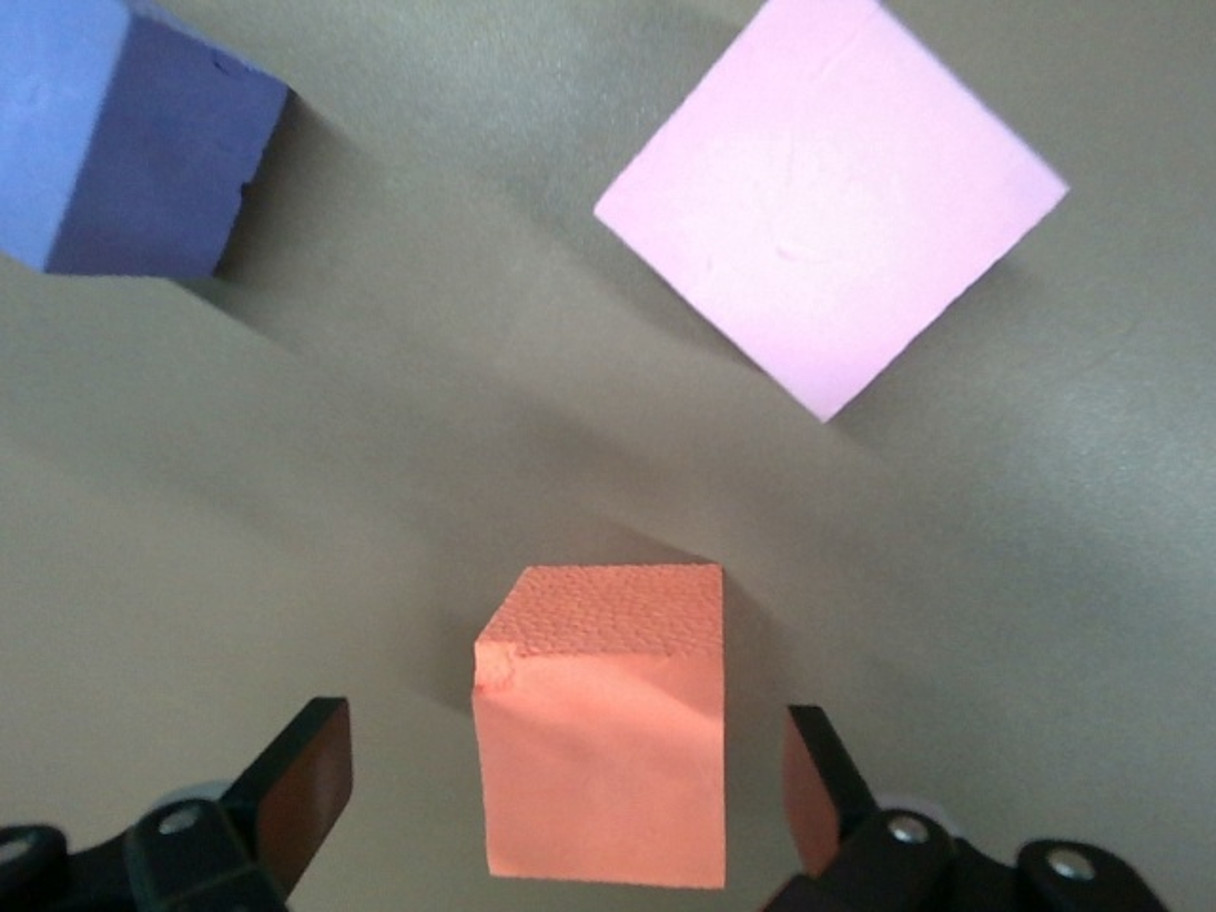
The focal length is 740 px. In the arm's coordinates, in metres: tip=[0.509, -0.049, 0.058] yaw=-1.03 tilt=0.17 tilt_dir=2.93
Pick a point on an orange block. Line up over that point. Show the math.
Orange block: at (607, 721)
Going straight down, the gripper lands at: (572, 726)
Offset right in the picture ≈ 0.008 m
Offset up in the picture ≈ 0.002 m
Picture right, in the arm's axes = (cos(yaw), sin(yaw)) = (cos(-1.03), sin(-1.03)) = (0.515, -0.857)
Picture up, in the arm's axes = (-sin(yaw), cos(yaw)) = (0.857, 0.515)
Move = offset right * picture right + offset up * picture up = 0.008 * (0.515, -0.857) + 0.002 * (0.857, 0.515) = (0.006, -0.006) m
Target = tip + move = (0.509, -0.049) + (0.006, -0.006) = (0.515, -0.055) m
Length of the move = sqrt(0.006^2 + (-0.006)^2) = 0.008 m
Lined up already (within 0.02 m)? 0.008 < 0.02, so yes
